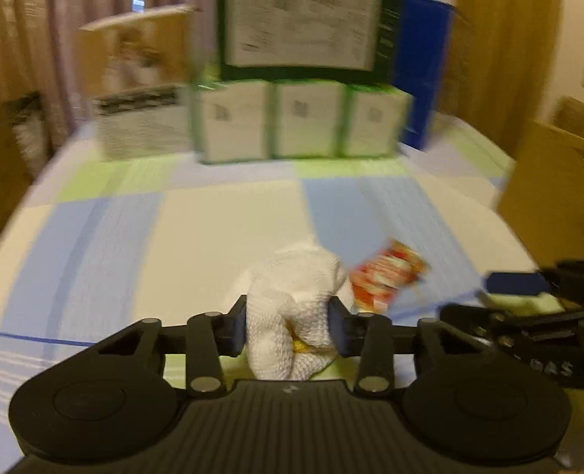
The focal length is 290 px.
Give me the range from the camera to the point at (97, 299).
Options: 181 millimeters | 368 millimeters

181 millimeters

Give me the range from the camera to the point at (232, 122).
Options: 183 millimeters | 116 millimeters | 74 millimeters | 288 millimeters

288 millimeters

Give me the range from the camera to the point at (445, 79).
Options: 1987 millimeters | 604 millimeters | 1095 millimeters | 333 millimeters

333 millimeters

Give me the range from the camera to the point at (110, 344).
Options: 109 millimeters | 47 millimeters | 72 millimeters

72 millimeters

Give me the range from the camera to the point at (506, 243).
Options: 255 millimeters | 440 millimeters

255 millimeters

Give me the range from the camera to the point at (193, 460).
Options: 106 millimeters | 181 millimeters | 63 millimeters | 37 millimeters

37 millimeters

